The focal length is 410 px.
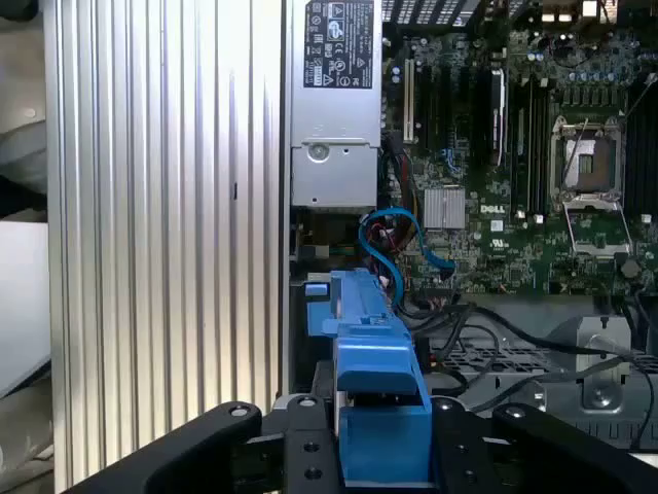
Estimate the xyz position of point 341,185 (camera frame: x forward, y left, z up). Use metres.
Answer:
(0.299, -0.010, 0.049)

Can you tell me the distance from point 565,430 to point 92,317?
501mm

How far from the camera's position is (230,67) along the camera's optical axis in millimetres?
462

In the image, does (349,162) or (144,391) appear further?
(144,391)

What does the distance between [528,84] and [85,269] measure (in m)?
0.532

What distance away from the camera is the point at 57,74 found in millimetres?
464

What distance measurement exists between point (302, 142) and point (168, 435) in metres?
0.237

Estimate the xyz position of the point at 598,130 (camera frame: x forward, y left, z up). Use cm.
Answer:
(43.7, -29.4, 13.3)

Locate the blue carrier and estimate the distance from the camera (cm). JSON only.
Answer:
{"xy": [380, 413], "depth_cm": 9.5}

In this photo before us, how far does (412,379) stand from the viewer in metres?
0.096

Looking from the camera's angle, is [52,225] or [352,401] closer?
[352,401]

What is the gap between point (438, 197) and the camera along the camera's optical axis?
435 millimetres

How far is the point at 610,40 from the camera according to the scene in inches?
17.17

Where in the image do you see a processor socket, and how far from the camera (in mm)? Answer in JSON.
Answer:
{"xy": [591, 170], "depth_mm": 440}

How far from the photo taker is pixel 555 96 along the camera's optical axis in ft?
1.427

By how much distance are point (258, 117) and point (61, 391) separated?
0.395 m

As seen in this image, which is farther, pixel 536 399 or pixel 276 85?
pixel 276 85

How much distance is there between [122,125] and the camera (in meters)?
0.461

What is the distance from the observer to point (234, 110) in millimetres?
464
